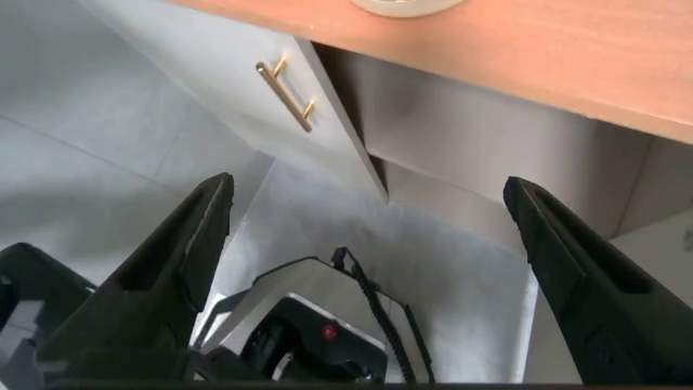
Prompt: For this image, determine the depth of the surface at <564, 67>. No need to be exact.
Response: Approximately 9 in.

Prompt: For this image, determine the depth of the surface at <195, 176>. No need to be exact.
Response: Approximately 35 in.

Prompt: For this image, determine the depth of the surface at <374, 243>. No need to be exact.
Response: Approximately 40 in.

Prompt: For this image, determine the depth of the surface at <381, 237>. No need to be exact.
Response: Approximately 40 in.

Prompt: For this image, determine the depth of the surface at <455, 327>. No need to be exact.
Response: Approximately 36 in.

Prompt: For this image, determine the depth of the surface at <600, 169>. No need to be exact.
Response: Approximately 20 in.

